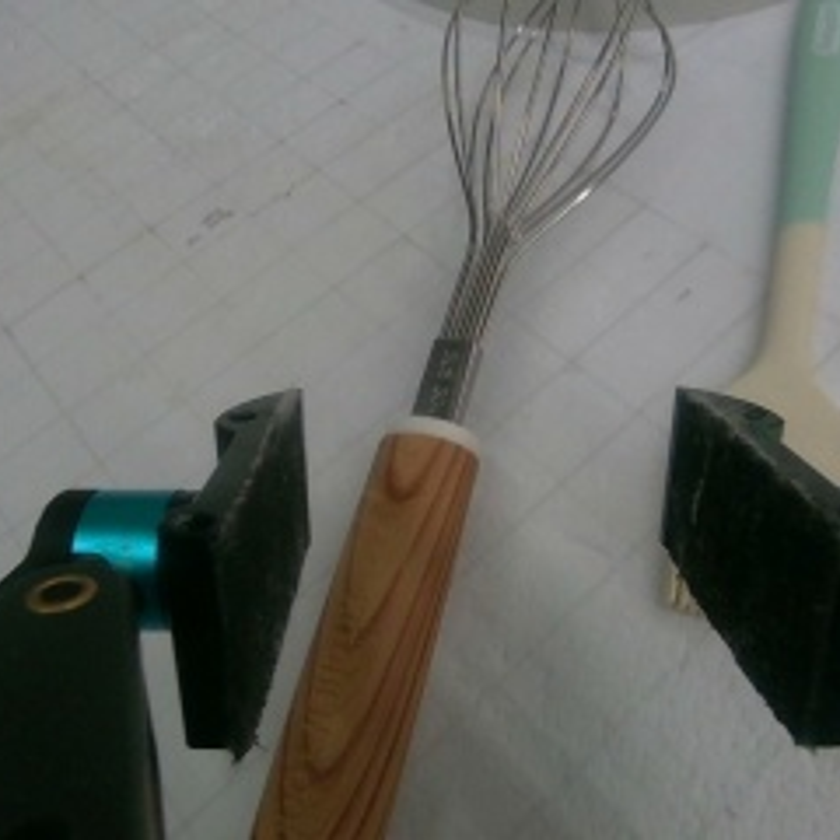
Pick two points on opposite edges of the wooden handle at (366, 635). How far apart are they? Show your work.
Real size: about 1.9 cm
Edge pixels: (319, 621), (430, 654)
Apparent size = sqrt((430 - 319)^2 + (654 - 621)^2) = 116 px
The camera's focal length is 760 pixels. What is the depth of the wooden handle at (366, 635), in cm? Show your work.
Depth = focal length * real size / apparent size = 760 * 1.9 / 116 = 12.4 cm
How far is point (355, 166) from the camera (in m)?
0.217
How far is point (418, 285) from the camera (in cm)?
19.0
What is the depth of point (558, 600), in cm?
14.4
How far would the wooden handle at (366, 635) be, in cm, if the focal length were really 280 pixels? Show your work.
Depth = focal length * real size / apparent size = 280 * 1.9 / 116 = 4.6 cm
